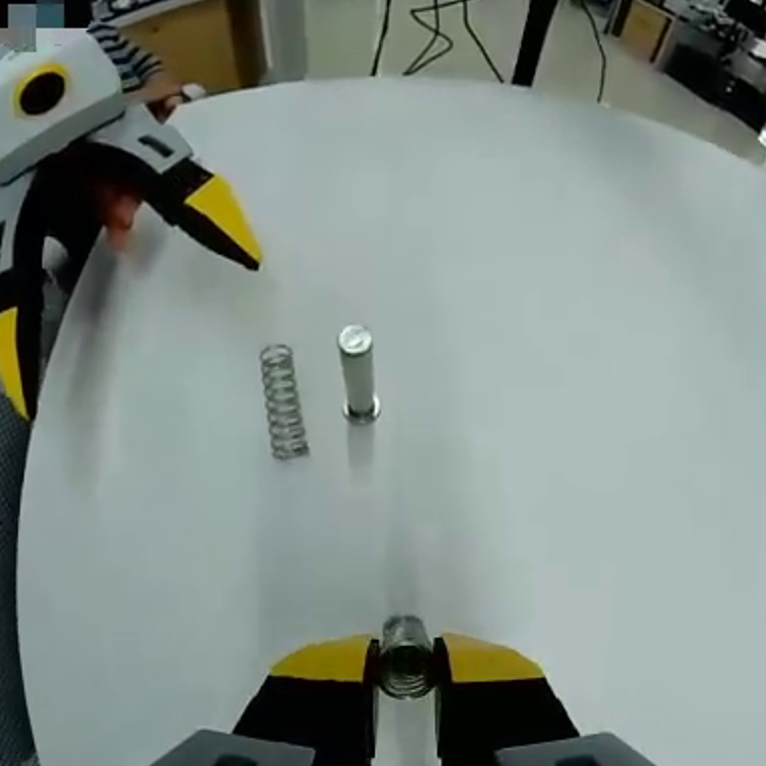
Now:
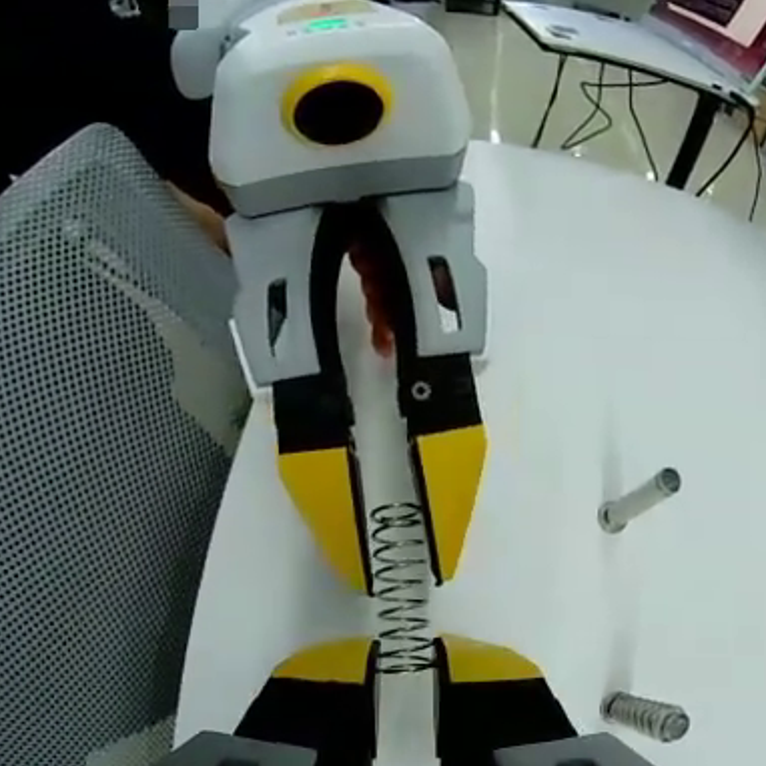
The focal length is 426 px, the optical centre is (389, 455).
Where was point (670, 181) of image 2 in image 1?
[515, 81]
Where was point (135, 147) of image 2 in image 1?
out of view
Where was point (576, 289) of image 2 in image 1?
[335, 185]
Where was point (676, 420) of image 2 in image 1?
[451, 279]
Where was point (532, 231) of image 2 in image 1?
[298, 147]
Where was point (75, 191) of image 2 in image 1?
out of view
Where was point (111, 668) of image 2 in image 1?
out of view
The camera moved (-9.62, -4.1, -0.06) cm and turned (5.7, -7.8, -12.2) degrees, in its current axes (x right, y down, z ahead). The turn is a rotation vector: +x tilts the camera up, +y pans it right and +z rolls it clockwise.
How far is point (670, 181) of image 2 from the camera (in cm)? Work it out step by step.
Same point in image 1: (515, 81)
Lens distortion: too large to triangulate
Depth by eye ≈ 51.8 cm
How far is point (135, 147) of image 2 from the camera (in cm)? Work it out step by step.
Same point in image 1: out of view, so can't triangulate
Depth by eye ≈ 14.4 cm
